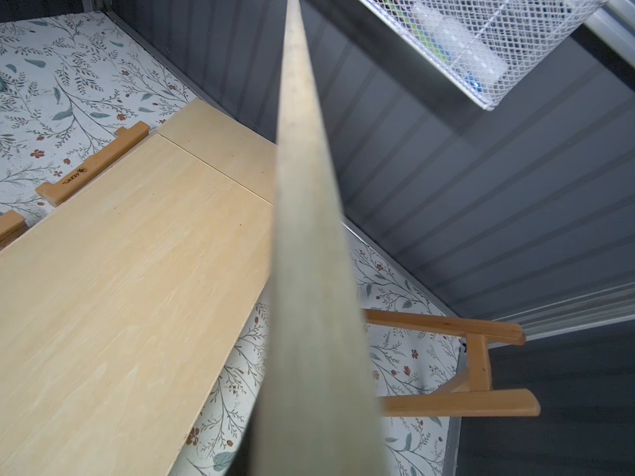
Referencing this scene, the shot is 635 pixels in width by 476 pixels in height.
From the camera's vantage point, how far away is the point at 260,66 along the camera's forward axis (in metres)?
0.540

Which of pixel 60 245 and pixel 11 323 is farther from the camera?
pixel 60 245

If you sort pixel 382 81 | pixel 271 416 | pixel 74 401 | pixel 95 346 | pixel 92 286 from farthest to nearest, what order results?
1. pixel 382 81
2. pixel 92 286
3. pixel 95 346
4. pixel 74 401
5. pixel 271 416

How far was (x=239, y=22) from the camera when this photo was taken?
0.506m

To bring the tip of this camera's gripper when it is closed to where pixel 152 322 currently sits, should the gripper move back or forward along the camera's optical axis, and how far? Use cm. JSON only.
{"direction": "forward", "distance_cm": 22.3}

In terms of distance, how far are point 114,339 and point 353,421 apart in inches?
13.96

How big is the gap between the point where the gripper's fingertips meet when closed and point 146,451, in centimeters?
28.7

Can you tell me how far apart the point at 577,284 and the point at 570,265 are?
0.041 meters

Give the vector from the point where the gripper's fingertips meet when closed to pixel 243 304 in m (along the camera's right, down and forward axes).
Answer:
(-0.101, 0.039, 0.282)

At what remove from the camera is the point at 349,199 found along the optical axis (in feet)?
2.063

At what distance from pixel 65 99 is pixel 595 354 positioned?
0.991 m

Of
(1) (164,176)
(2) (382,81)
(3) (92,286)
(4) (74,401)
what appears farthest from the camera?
(2) (382,81)

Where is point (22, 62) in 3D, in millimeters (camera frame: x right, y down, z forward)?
(-534, -296, 434)

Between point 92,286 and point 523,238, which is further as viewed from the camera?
point 523,238

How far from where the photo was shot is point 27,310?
0.889 ft

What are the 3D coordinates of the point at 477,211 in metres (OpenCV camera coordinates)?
(0.290, -0.047, 0.514)

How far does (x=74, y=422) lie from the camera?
0.250 meters

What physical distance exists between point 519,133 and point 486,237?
0.185m

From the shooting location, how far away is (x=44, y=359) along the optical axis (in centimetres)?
26.0

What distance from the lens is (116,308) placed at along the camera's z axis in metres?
0.309

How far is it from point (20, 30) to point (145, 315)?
600 mm

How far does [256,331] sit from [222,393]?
0.301 feet

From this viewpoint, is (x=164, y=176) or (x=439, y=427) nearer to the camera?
(x=164, y=176)

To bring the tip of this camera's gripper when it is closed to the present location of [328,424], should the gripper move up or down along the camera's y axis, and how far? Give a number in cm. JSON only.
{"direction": "up", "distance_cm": 1.8}

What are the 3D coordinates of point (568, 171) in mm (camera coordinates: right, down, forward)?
(366, -91, 421)

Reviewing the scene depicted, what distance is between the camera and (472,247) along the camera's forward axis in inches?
22.04

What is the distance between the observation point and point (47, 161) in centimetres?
38.5
